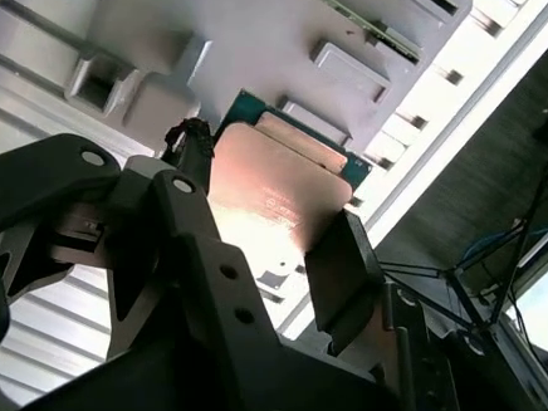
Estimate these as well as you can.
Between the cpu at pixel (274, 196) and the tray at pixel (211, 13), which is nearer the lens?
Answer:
The cpu.
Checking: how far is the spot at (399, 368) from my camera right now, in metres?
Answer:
Approximately 0.094 m.
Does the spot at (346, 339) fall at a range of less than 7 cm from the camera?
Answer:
No.
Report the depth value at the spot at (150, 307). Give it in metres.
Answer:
Approximately 0.094 m.
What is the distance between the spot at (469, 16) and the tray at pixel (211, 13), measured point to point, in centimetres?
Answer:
Approximately 17.7 cm.
